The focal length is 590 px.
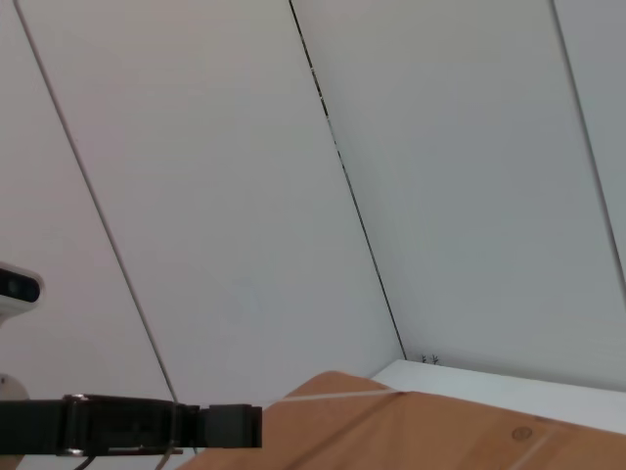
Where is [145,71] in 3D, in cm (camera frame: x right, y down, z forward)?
(-24.9, -23.5, 85.3)

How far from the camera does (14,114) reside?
76.2cm

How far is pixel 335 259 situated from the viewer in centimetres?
102.4

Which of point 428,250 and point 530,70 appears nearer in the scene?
point 530,70

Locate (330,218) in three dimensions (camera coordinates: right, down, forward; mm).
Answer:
(18, -30, 1020)

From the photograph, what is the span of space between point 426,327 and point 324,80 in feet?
1.469

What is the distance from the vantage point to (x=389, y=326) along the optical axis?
1084 millimetres

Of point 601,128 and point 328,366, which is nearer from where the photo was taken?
point 601,128

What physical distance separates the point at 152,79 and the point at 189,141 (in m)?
0.100

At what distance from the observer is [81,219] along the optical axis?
803 mm

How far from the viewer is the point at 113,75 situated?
0.830 meters

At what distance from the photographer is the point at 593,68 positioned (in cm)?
61.8

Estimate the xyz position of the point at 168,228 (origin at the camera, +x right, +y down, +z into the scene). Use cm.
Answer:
(-22.0, -1.1, 86.6)

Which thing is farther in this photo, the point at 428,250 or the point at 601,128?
the point at 428,250

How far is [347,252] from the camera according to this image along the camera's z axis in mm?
1037

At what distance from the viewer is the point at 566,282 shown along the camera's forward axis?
29.12 inches

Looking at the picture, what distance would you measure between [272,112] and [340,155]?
14.4 cm

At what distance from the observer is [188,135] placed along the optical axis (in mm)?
885

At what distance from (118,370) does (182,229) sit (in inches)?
8.49

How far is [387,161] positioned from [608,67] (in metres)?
0.377

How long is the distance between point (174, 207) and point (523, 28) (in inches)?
20.50
